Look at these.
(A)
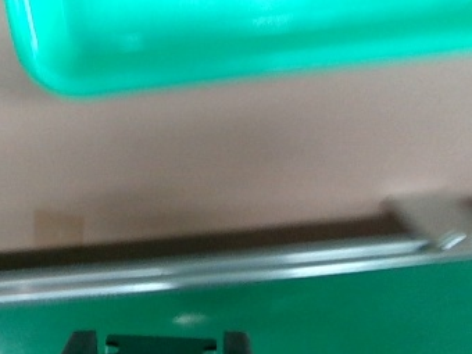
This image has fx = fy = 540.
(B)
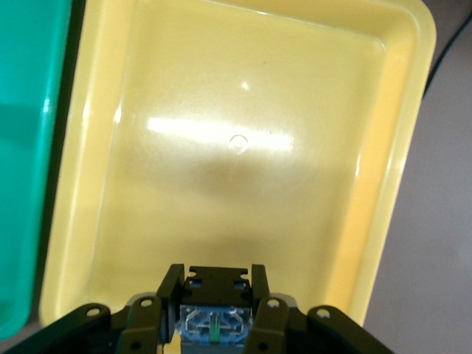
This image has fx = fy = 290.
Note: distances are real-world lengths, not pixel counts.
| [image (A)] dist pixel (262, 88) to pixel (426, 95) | 8.8 cm |
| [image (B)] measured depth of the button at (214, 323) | 13.5 cm |
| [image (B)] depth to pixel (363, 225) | 24.5 cm |
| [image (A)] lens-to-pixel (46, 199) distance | 30.3 cm |
